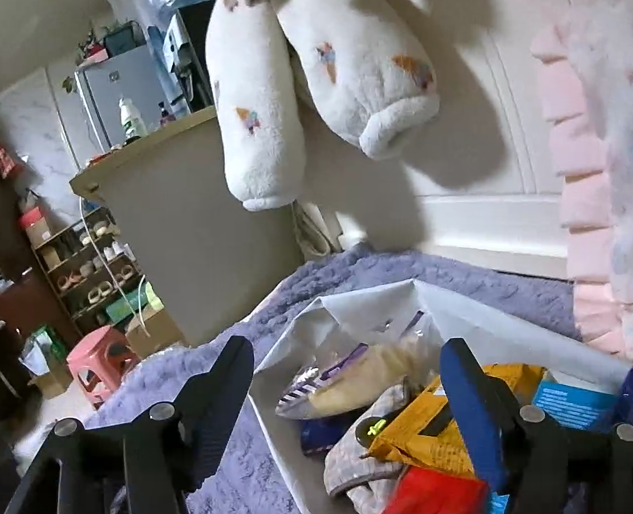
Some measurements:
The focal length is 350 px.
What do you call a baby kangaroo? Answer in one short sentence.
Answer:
A baby kangaroo is called a joey.
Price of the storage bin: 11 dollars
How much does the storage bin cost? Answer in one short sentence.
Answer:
The storage bin costs 11 dollars.
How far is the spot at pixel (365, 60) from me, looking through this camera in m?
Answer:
0.309m or so.
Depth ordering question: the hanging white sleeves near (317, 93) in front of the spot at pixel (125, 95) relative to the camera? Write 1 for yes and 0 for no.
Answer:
1
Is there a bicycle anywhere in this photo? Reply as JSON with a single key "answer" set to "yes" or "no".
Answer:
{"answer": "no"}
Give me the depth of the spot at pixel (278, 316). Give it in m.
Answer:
Its depth is about 0.520m.
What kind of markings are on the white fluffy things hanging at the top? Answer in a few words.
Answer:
Small colourful motifs
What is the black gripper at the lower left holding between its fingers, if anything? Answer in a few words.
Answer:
Nothing
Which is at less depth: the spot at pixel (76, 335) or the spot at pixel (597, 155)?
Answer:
The spot at pixel (597, 155), I think.
